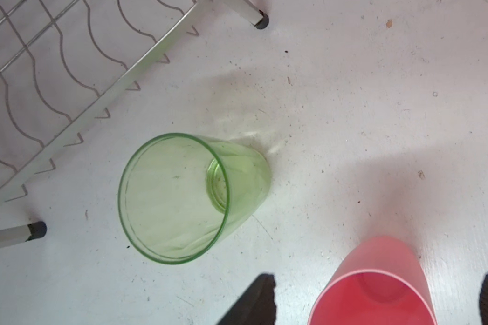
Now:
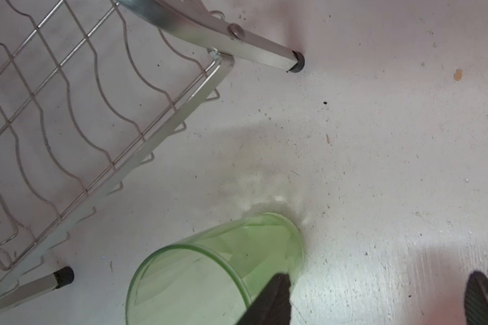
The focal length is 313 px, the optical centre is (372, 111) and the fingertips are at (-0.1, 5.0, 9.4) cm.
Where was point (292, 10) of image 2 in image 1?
out of view
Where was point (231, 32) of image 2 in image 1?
out of view
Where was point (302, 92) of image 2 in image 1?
[267, 45]
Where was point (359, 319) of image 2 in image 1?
[317, 228]
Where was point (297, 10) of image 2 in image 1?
out of view
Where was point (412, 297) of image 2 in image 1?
[360, 203]
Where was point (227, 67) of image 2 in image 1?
[207, 2]
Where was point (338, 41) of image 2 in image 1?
[296, 2]
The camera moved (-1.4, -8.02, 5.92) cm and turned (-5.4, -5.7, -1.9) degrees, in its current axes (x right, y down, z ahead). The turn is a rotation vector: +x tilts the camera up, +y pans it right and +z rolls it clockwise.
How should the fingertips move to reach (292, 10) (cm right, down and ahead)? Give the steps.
In image 1: out of view, so can't triangulate
Depth ≈ 25.4 cm
Right of the camera ≈ -6.4 cm
Down from the camera ≈ -7.8 cm
From the fingertips = (right, down, depth) − fingertips = (-6.4, -7.8, 25.4) − (-0.1, 5.0, 9.4) = (-6.3, -12.8, 16.0) cm
Is that point where the fingertips would close? no
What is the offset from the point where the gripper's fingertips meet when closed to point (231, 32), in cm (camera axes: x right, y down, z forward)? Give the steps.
In image 1: out of view, so can't triangulate
Depth ≈ 17.0 cm
Right of the camera ≈ -7.6 cm
Down from the camera ≈ -4.1 cm
From the fingertips = (right, down, depth) − fingertips = (-7.6, -4.1, 17.0) − (-0.1, 5.0, 9.4) = (-7.5, -9.1, 7.6) cm
Is that point where the fingertips would close? no
